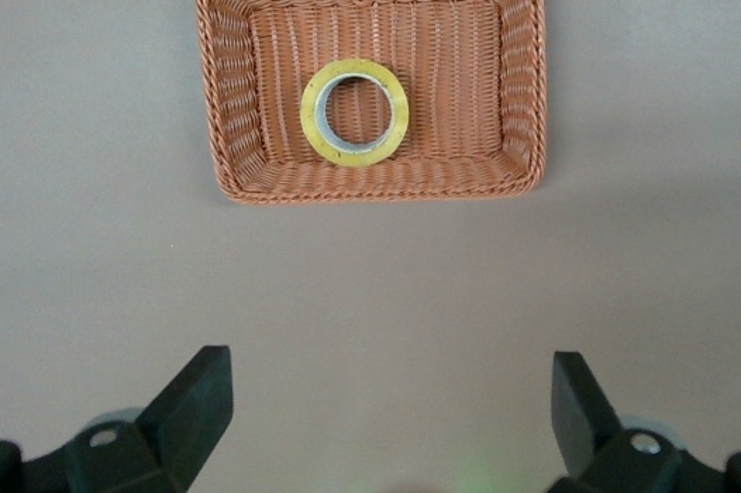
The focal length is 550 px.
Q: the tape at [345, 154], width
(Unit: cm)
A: roughly 11.2 cm
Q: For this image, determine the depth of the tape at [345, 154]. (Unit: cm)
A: roughly 57.1 cm
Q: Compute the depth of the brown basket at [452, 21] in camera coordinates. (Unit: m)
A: roughly 0.597 m
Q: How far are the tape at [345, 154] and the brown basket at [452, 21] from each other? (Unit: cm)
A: roughly 18.6 cm
